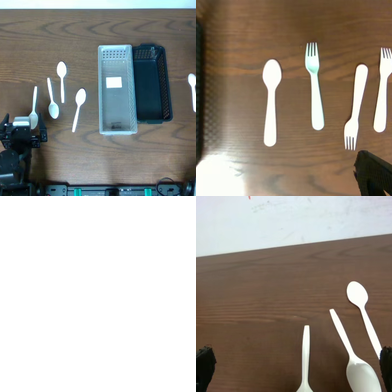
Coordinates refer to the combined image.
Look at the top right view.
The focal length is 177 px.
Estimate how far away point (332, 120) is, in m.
0.332
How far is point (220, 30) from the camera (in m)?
0.326
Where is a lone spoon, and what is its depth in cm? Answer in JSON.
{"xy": [270, 103], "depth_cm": 32.8}
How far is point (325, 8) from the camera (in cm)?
33.2
